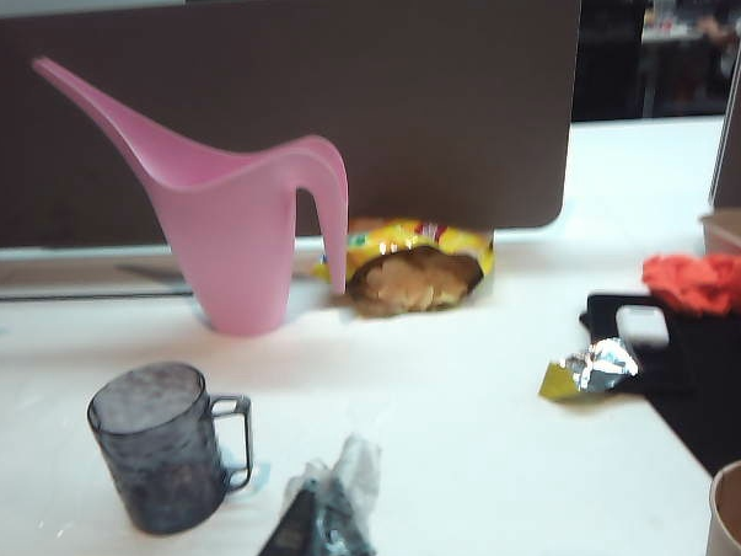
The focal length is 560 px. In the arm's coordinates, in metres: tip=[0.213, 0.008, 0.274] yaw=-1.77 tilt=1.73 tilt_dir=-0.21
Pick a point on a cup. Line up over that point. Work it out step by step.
Cup: at (160, 445)
Spot straight below the gripper: below the image
Error right in the image ≈ -0.146 m
Error up in the image ≈ 0.215 m
Image right, in the arm's axes = (cos(yaw), sin(yaw)) = (cos(-1.77), sin(-1.77)) = (-0.198, -0.980)
Image up, in the arm's axes = (-sin(yaw), cos(yaw)) = (0.980, -0.198)
Move = error right × image right + error up × image up = -0.146 × (-0.198, -0.980) + 0.215 × (0.980, -0.198) = (0.240, 0.101) m
Target = tip + move = (0.213, 0.008) + (0.240, 0.101) = (0.453, 0.109) m
Distance to move = √(0.240² + 0.101²) = 0.260 m
Lined up already (within 0.02 m)? 0.260 ≥ 0.02, so no
